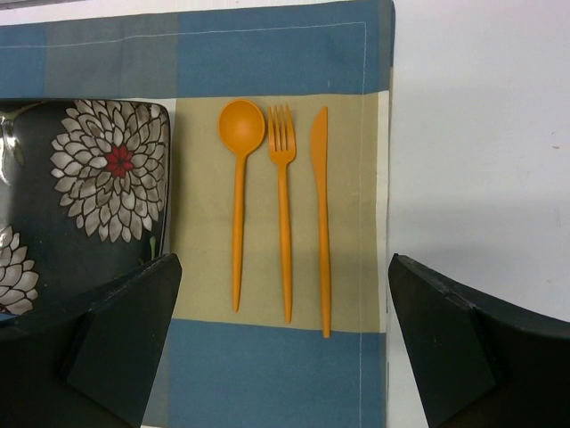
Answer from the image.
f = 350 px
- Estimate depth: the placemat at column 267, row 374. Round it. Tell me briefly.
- That's 11 inches.
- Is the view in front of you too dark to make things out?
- No, it's lit well enough
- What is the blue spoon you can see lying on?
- The spoon is orange, and it's on a cloth mat
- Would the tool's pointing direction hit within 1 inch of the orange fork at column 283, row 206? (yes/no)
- no
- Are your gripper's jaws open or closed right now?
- The jaws are open, with a wide gap between them.
